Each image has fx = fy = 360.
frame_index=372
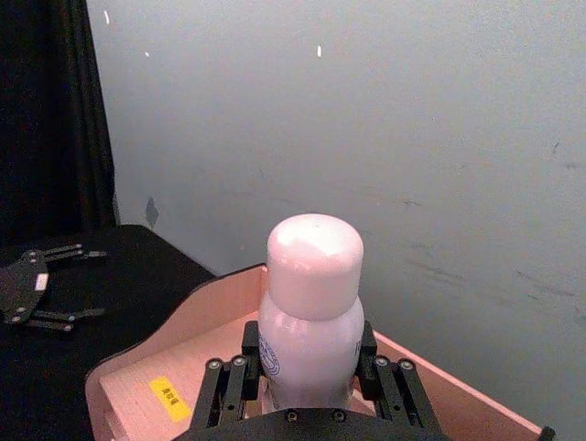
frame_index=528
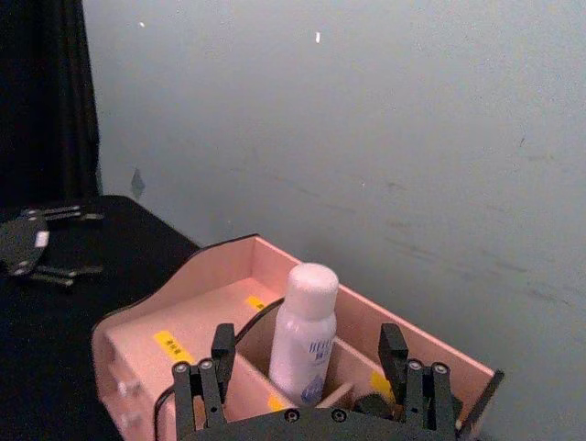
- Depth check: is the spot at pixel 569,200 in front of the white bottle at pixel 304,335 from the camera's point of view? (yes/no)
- no
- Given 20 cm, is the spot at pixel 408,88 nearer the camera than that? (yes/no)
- no
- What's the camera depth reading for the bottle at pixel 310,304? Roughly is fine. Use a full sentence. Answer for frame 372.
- The picture puts the bottle at pixel 310,304 at a depth of 12 cm.
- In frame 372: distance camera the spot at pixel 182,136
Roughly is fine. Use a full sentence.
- From the look of it, the spot at pixel 182,136 is 67 cm from the camera.
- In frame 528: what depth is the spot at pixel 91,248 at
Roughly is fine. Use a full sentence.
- Along the camera's viewing axis, the spot at pixel 91,248 is 63 cm out.
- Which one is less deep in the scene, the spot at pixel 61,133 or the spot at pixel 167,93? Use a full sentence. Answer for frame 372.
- Looking at the spot at pixel 61,133 and the spot at pixel 167,93, the camera sits closer to the spot at pixel 167,93.
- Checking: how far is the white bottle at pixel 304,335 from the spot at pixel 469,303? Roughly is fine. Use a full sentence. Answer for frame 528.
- A string stretched from the white bottle at pixel 304,335 to the spot at pixel 469,303 would measure 21 cm.
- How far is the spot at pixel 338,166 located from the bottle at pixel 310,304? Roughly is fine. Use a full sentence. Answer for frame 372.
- Taking depth into account, the spot at pixel 338,166 and the bottle at pixel 310,304 are 31 cm apart.
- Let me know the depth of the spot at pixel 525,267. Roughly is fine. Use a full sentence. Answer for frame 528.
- Along the camera's viewing axis, the spot at pixel 525,267 is 32 cm out.
